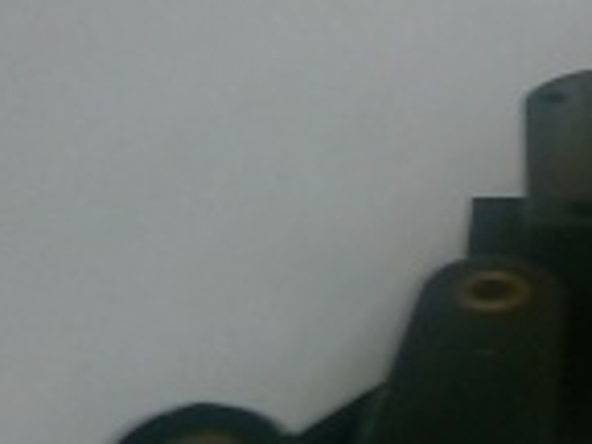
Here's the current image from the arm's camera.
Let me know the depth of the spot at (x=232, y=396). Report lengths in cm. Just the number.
15.9
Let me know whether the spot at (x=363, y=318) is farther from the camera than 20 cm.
No
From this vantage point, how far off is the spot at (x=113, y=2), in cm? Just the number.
20.3
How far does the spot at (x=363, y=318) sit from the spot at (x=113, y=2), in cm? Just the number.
9.4
